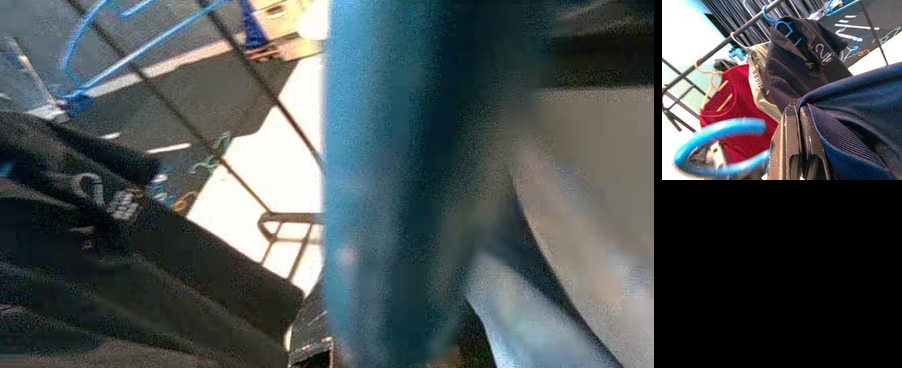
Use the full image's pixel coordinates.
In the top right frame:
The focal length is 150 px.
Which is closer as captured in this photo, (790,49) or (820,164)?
(820,164)

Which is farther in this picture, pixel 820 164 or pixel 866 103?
pixel 866 103

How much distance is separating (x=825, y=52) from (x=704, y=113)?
537mm

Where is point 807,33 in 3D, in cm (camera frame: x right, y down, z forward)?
(9.8, -20.2, 56.4)

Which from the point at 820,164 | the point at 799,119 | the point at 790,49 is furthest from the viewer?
the point at 790,49

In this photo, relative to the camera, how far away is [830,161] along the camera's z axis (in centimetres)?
6.3

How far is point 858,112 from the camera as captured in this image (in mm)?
103

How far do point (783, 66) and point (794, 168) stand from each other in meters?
0.443

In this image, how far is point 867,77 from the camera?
10.4 centimetres

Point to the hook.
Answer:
(714, 135)

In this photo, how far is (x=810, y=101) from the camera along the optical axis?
104mm

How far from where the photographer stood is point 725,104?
0.611 metres

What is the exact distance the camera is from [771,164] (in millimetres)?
64

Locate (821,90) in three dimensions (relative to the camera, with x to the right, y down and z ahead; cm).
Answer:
(2.8, 0.2, 10.6)

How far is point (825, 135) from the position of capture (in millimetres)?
69

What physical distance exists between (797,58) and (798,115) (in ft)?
1.540

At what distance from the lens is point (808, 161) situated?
0.208ft

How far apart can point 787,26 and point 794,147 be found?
1.787 ft
